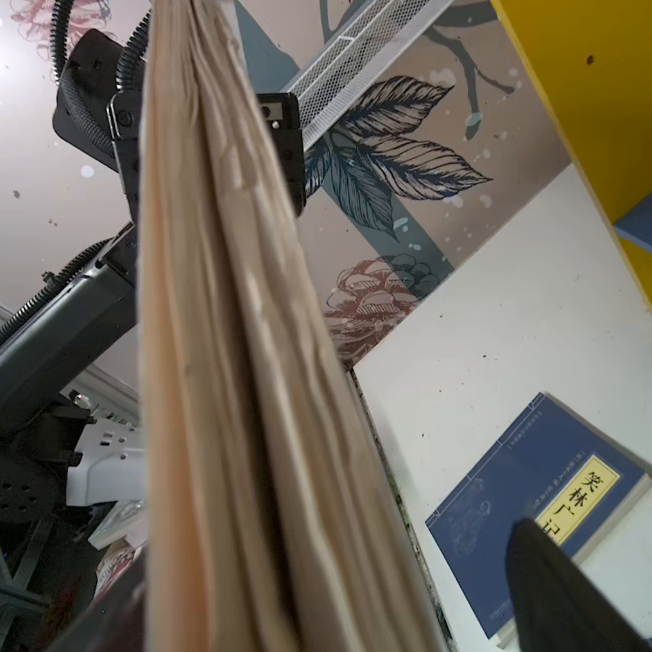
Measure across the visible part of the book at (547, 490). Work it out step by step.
Actual size ≈ 18.7 cm
Opposite edges: (461, 587), (600, 433)
Apparent size = √((600 - 461)² + (587 - 433)²) = 207 px
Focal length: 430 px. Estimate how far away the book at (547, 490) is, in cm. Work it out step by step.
Distance from the camera = focal length × actual size / apparent size = 430 × 18.7 / 207 = 38.8 cm
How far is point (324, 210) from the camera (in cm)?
71.0
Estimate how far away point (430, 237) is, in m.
0.770
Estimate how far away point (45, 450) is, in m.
0.384
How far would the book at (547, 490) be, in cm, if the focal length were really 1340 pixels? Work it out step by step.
Distance from the camera = focal length × actual size / apparent size = 1340 × 18.7 / 207 = 121.1 cm
